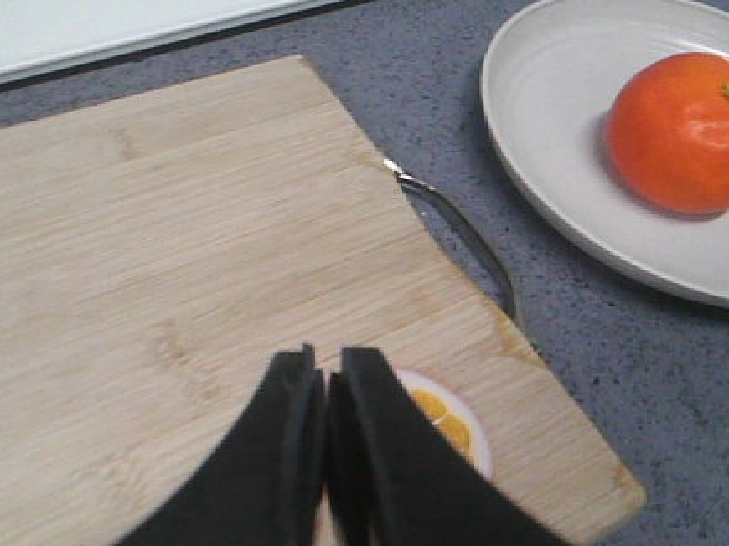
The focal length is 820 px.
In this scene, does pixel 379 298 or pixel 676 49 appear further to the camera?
pixel 676 49

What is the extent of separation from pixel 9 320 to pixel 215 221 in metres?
0.082

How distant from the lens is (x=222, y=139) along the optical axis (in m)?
0.342

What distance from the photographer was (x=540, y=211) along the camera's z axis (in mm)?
351

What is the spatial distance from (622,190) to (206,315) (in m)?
0.208

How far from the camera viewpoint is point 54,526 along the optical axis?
0.802 ft

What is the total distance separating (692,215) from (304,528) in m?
0.343

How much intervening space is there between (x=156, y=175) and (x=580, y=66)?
23.4cm

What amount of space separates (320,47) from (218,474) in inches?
13.91

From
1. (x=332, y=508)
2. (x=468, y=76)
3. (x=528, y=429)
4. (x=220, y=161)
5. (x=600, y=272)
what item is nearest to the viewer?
(x=332, y=508)

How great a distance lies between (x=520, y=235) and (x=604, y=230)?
0.039m

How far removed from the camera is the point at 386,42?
0.423 metres

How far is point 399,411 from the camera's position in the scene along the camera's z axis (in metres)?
0.103

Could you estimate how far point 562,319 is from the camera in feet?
1.114

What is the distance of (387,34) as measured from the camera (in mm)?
427

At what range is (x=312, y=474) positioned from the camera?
4.00 inches

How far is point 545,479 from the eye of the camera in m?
0.280

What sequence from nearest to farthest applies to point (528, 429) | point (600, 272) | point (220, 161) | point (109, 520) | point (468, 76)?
1. point (109, 520)
2. point (528, 429)
3. point (220, 161)
4. point (600, 272)
5. point (468, 76)

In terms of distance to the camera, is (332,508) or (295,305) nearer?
(332,508)

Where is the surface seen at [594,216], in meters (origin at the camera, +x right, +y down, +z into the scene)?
(0.103, -0.026, 0.375)

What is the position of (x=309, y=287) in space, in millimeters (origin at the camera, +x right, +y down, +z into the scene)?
(-21, 5, 307)

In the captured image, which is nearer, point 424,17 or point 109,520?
point 109,520

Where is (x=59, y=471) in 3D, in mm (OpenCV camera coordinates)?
(-93, 60, 254)
